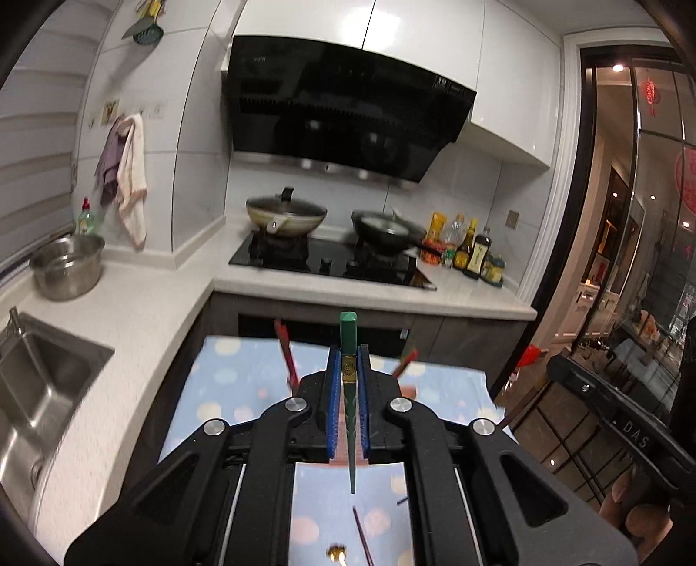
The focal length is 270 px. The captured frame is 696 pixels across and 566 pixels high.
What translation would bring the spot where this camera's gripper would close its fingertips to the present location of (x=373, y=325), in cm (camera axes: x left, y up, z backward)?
(-8.4, -11.2, -77.0)

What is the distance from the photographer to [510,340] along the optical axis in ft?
3.538

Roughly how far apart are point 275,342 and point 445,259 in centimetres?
100.4

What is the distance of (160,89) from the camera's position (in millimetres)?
465

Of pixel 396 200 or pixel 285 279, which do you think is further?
pixel 396 200

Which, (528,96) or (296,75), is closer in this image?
(296,75)

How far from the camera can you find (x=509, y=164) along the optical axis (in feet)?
4.049

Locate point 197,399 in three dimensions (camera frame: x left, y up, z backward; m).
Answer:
(0.280, -0.217, -0.404)

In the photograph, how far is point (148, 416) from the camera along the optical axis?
339mm

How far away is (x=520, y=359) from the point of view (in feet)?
4.301

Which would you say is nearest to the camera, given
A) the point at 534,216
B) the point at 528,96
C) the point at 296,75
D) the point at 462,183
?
the point at 296,75

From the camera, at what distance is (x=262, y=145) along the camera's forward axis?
1.022 m

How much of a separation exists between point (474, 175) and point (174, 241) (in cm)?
147.6

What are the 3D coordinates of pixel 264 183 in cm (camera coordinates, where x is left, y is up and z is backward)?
(40.6, 47.6, -118.2)

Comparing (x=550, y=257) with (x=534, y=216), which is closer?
(x=550, y=257)

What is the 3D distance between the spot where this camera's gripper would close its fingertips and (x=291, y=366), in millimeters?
233

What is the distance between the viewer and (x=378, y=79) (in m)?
0.722

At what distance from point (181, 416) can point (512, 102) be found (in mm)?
1470

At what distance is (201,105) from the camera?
61.1cm

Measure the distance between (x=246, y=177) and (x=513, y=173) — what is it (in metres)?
1.420

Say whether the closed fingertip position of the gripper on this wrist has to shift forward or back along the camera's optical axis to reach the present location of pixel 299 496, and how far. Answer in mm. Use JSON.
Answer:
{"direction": "forward", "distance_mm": 167}

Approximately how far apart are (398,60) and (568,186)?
907mm

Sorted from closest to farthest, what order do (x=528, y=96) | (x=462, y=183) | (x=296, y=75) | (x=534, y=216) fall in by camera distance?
(x=296, y=75), (x=528, y=96), (x=534, y=216), (x=462, y=183)

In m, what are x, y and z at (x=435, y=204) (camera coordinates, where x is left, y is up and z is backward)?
(-0.471, 0.421, -1.356)

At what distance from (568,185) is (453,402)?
1087mm

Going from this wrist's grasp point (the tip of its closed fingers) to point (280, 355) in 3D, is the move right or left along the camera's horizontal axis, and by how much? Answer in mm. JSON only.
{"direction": "left", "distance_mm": 152}

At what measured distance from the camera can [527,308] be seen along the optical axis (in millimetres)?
1040
